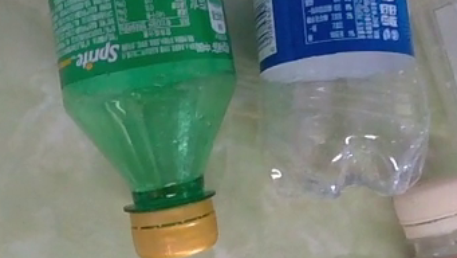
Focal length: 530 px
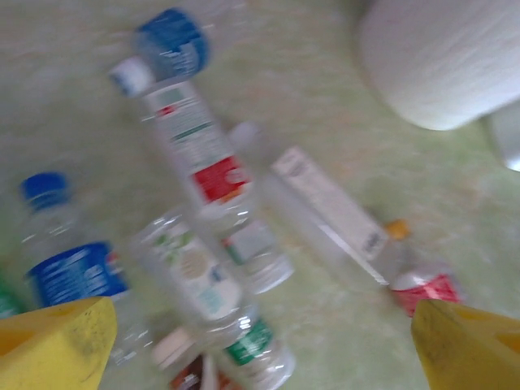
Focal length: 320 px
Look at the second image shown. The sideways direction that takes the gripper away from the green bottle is right.
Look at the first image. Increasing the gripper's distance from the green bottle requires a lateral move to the right.
